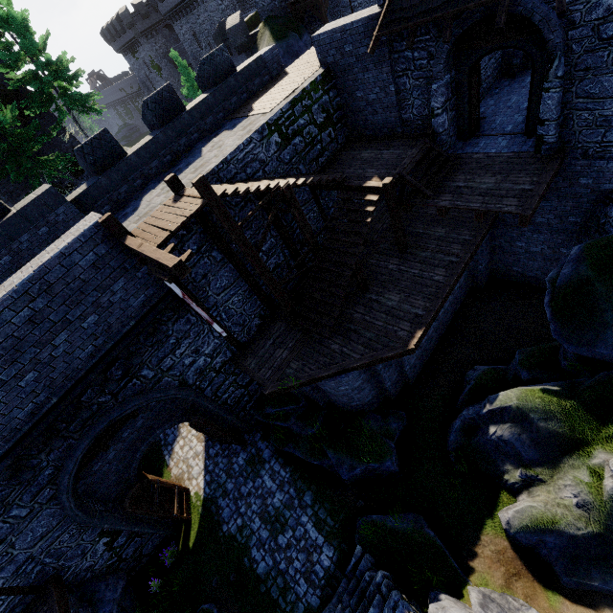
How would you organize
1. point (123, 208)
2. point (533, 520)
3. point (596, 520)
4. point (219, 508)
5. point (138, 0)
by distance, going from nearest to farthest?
1. point (596, 520)
2. point (533, 520)
3. point (123, 208)
4. point (219, 508)
5. point (138, 0)

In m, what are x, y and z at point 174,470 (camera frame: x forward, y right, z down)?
(15.24, -6.55, 8.17)

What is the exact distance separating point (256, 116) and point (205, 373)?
994 cm

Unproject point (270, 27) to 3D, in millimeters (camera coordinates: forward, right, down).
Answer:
(23438, -2747, -21350)

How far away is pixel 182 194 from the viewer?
29.0 feet

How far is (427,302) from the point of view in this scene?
10.7 metres

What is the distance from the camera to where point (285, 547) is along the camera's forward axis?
10961 mm

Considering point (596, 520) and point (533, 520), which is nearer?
point (596, 520)

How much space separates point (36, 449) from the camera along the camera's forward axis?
862 centimetres

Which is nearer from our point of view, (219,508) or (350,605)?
(350,605)

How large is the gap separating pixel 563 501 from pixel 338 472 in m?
6.57

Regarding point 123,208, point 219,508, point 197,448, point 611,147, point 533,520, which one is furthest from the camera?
point 197,448

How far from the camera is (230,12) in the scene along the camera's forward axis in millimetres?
37031

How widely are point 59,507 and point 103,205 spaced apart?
9.95m

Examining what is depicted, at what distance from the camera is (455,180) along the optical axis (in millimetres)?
10508

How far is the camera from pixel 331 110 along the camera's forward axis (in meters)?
12.5

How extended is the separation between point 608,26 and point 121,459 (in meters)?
19.1

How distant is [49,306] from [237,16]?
28605 mm

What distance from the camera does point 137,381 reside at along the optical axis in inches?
398

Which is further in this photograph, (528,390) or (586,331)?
(528,390)

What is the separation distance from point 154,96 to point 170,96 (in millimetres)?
579

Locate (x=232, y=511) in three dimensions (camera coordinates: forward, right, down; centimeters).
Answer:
(1288, -312, 864)

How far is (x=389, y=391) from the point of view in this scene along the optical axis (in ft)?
40.5
